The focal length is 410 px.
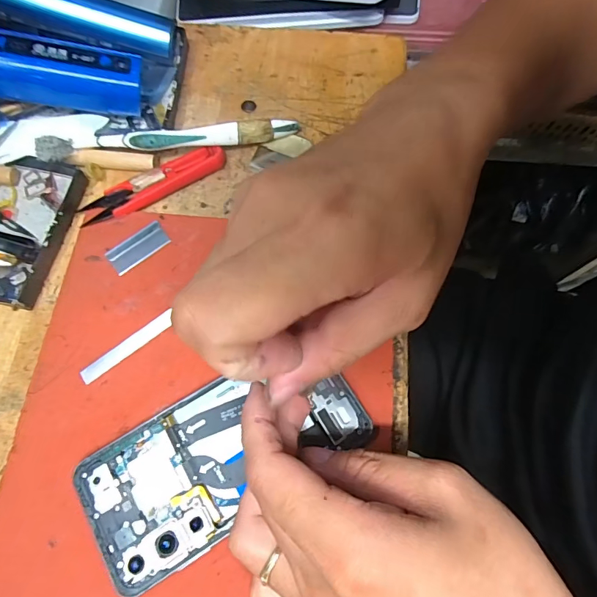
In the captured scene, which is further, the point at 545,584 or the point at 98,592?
the point at 98,592

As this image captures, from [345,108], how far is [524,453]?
0.314 m

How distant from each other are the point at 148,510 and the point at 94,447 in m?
0.046

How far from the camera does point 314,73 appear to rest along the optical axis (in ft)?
1.036

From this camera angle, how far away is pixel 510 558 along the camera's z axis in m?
0.145

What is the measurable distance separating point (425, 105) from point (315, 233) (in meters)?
0.087

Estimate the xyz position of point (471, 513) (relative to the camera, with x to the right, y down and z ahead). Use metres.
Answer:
(0.065, 0.081, 0.154)

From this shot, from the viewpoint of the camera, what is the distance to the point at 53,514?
210 mm

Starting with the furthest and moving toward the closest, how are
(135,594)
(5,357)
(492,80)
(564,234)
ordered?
(564,234)
(5,357)
(135,594)
(492,80)

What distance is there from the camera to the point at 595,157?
50.8 centimetres

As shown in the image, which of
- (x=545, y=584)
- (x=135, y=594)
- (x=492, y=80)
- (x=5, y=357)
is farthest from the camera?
(x=5, y=357)

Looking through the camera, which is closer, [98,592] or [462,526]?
[462,526]

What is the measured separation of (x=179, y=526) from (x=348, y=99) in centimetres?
30.0

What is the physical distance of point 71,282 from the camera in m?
0.254

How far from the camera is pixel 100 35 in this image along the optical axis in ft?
0.949

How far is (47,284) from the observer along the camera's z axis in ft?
0.842

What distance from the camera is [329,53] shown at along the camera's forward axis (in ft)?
1.062

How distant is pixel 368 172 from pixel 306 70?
22.9 centimetres

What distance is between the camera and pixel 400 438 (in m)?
0.228

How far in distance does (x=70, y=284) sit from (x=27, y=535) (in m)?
0.137

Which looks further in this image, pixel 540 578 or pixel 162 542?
pixel 162 542

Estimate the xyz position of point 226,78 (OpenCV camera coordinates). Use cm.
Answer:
(-5.5, -16.8, 31.4)

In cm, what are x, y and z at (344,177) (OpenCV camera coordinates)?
(1.5, -3.8, 13.0)
